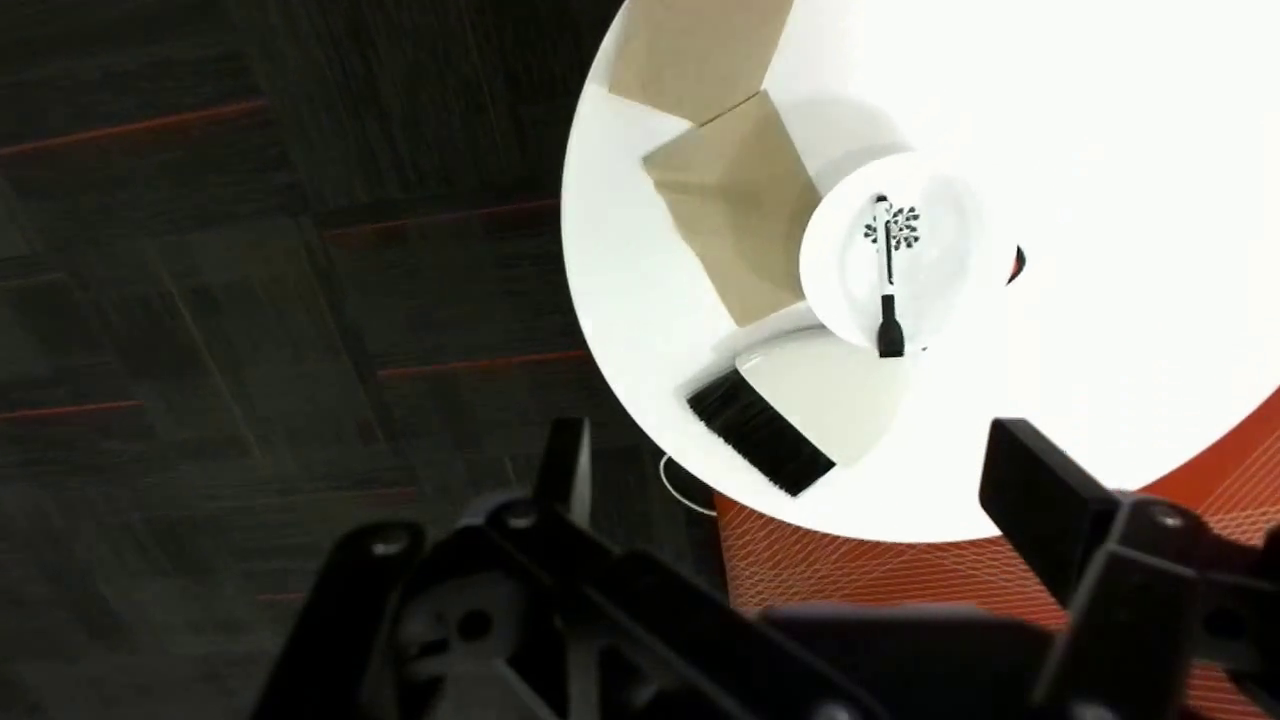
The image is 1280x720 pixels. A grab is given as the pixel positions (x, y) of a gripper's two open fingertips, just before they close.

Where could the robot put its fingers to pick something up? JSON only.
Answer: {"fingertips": [[797, 287], [914, 241]]}

